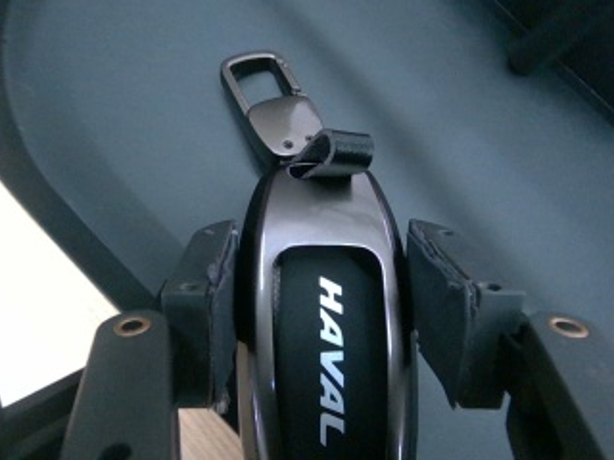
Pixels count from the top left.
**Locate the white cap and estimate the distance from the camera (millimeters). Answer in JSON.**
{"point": null, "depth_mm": null}

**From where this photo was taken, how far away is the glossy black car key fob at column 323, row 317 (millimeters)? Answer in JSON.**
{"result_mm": 84}

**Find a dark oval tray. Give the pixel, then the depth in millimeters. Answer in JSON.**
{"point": [119, 115], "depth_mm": 132}

